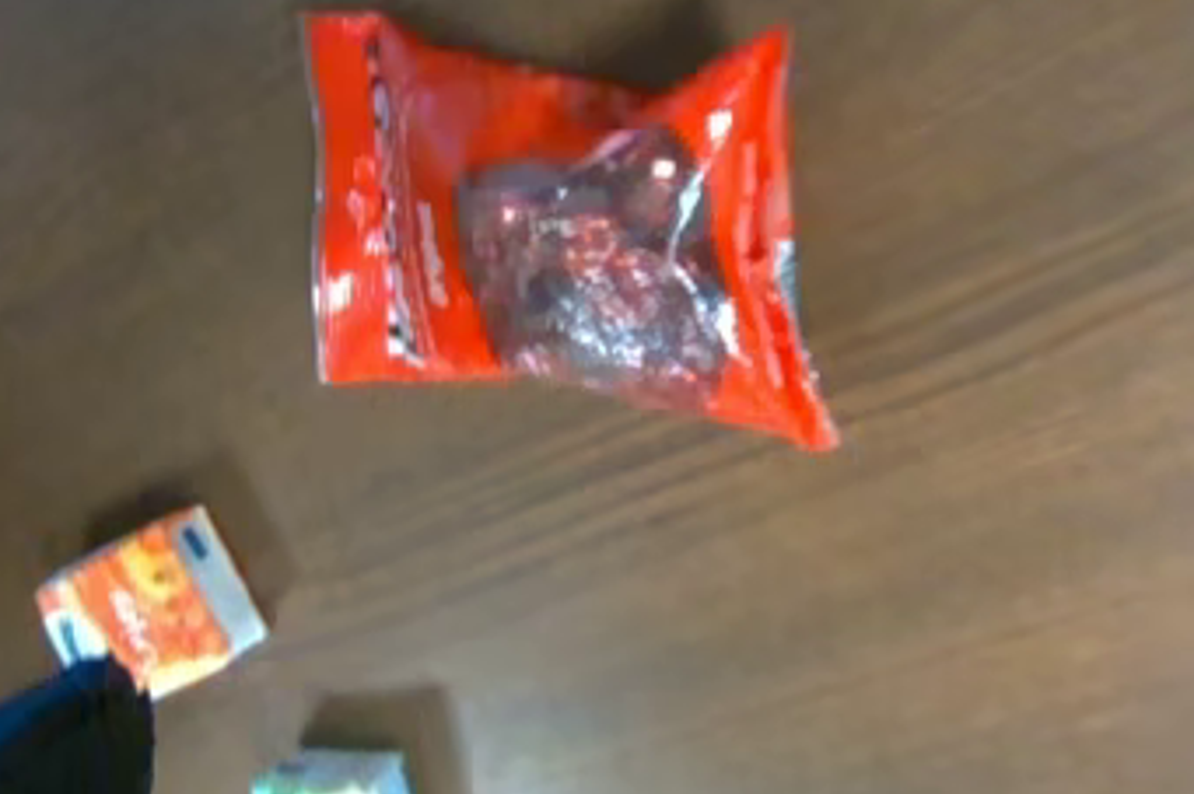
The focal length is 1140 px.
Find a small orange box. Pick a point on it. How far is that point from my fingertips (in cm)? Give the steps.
Where the fingertips would meet: at (684, 726), depth ≈ 9.5 cm
Small orange box: at (148, 606), depth ≈ 39.0 cm
Ahead = object depth − fingertip depth = 39.0 − 9.5 = 29.5 cm
Right of the fingertips ≈ -18.5 cm
Down from the fingertips ≈ 6.8 cm
Straight-line distance = √(ahead² + right² + down²) = √(29.5² + (-18.5)² + 6.8²) = 35.5 cm
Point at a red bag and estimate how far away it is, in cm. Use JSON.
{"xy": [551, 211], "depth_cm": 28.8}
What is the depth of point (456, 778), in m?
0.393
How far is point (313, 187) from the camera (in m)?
0.367
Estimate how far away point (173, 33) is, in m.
0.375
